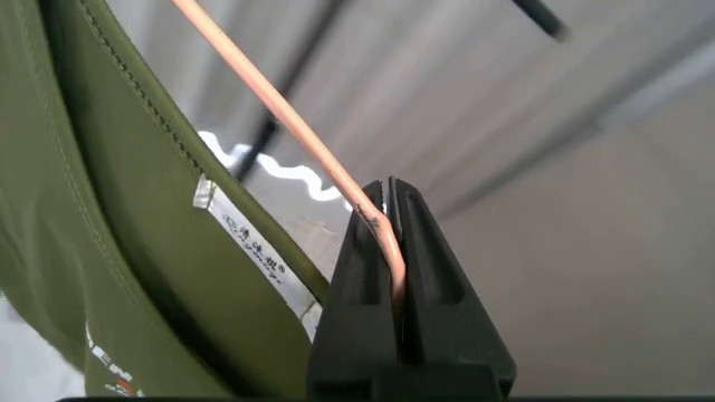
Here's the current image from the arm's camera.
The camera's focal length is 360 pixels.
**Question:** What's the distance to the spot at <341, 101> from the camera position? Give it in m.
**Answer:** 1.343m

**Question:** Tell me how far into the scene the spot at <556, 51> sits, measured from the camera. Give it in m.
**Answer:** 1.157m

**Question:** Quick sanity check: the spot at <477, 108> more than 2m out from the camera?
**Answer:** no

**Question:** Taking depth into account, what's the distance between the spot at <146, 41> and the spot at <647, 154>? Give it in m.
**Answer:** 1.586m

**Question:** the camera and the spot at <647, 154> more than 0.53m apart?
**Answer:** yes

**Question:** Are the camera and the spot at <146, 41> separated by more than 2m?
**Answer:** no

